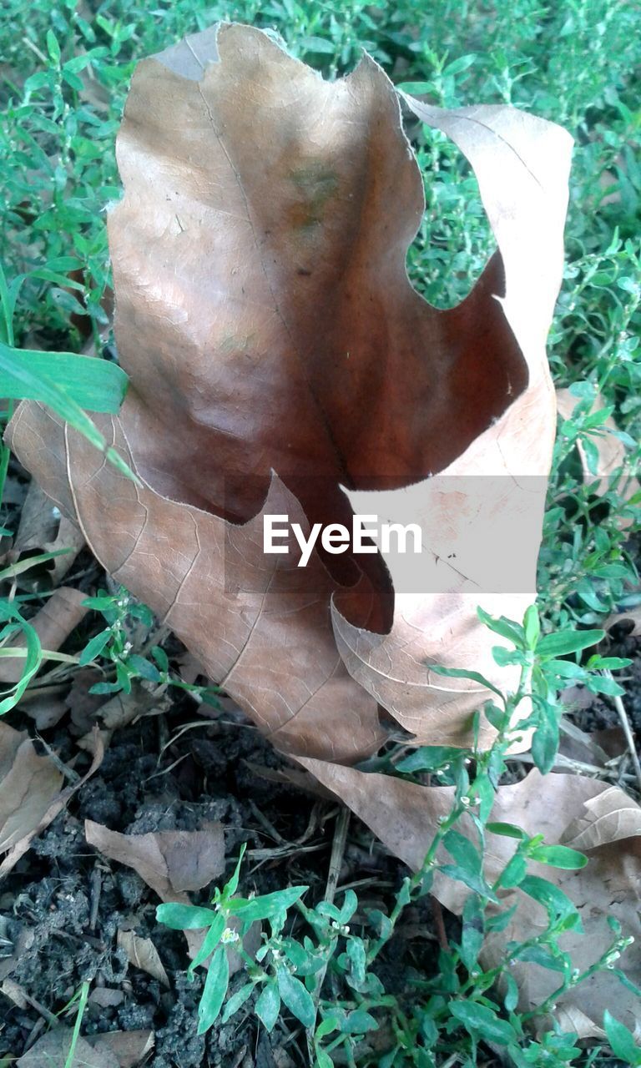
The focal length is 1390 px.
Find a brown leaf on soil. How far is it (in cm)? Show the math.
Pixel: (314, 384)
Endpoints: (266, 37), (340, 758)
Apparent size = sqrt((340 - 266)^2 + (758 - 37)^2) = 725 px
True size: about 18.4 cm
Distance = focal length * true size / apparent size = 1390 * 18.4 / 725 = 35.3 cm
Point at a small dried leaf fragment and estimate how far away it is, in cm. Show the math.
Pixel: (166, 857)
Endpoints: (88, 843), (224, 866)
Apparent size = sqrt((224 - 88)^2 + (866 - 843)^2) = 138 px
True size: about 3.6 cm
Distance = focal length * true size / apparent size = 1390 * 3.6 / 138 = 36.3 cm
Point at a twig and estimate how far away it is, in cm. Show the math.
Pixel: (336, 853)
Endpoints: (329, 903), (345, 808)
Apparent size = sqrt((345 - 329)^2 + (903 - 808)^2) = 96 px
True size: about 2.6 cm
Distance = focal length * true size / apparent size = 1390 * 2.6 / 96 = 37.6 cm
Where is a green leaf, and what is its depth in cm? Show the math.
Pixel: (471, 931)
Endpoints: (469, 971), (473, 894)
Apparent size = sqrt((473 - 469)^2 + (971 - 894)^2) = 77 px
True size: about 1.9 cm
Distance = focal length * true size / apparent size = 1390 * 1.9 / 77 = 34.3 cm
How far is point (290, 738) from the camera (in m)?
0.359
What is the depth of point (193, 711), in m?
0.412
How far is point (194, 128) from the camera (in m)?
0.354
